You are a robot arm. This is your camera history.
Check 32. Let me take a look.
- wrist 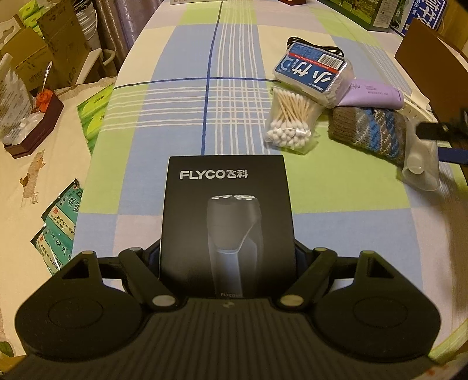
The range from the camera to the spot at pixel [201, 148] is 19.9 cm.
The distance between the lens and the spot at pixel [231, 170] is 12.9 cm.
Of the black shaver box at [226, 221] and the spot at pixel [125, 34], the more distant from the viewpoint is the spot at pixel [125, 34].
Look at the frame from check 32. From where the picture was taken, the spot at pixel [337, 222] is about 16.9 cm away.
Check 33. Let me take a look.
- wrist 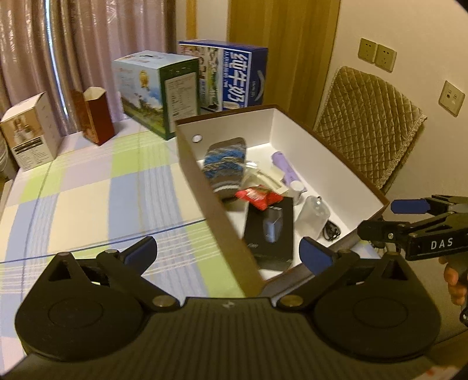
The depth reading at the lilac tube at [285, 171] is 45.4 cm.
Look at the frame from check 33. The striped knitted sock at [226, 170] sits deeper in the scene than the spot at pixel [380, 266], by 31.2 cm.
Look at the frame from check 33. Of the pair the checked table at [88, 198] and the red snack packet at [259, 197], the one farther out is the checked table.
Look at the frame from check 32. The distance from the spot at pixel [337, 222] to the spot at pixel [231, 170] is 10.9 cm.
